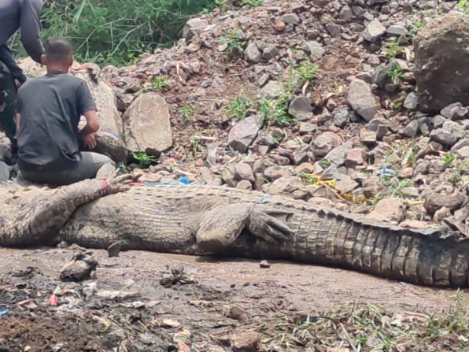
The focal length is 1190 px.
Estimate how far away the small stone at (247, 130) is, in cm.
903.9
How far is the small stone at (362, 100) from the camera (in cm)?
900.0
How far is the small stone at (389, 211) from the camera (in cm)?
733.6
